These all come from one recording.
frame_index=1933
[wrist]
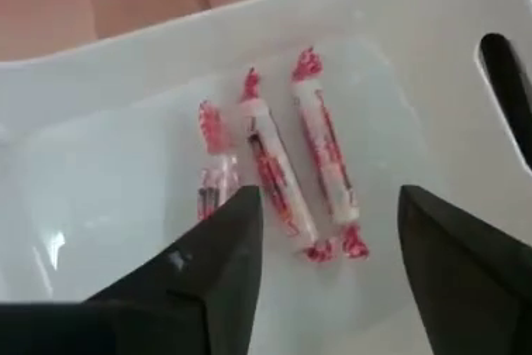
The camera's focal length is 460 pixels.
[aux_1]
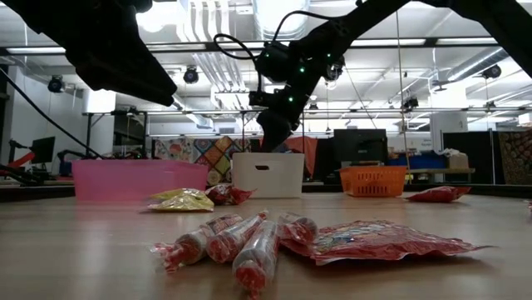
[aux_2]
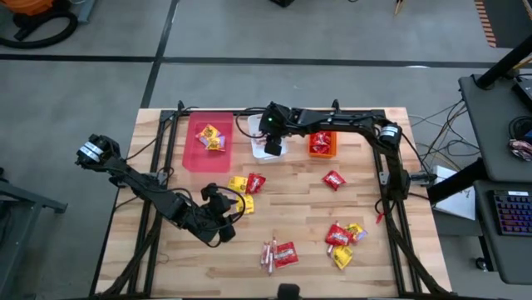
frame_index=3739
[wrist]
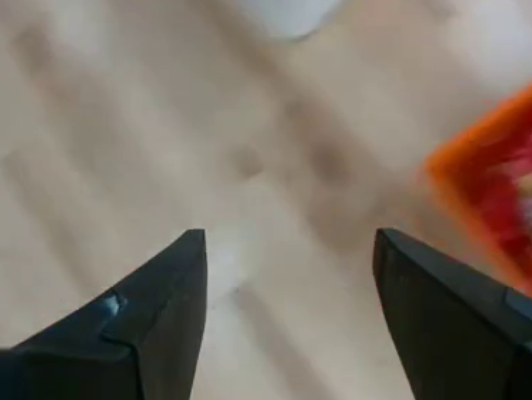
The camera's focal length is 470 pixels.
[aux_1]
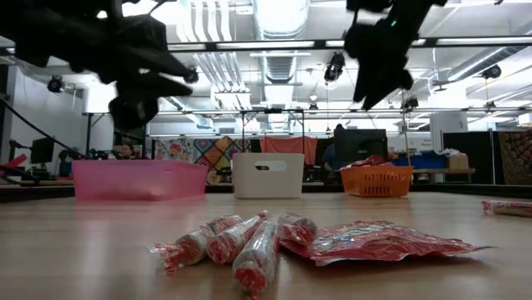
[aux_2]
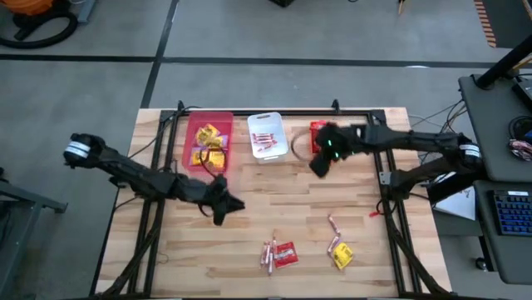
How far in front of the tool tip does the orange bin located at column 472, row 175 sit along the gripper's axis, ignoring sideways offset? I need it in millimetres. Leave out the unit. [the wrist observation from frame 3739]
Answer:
103
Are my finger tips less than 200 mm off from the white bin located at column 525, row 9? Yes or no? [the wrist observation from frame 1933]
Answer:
yes
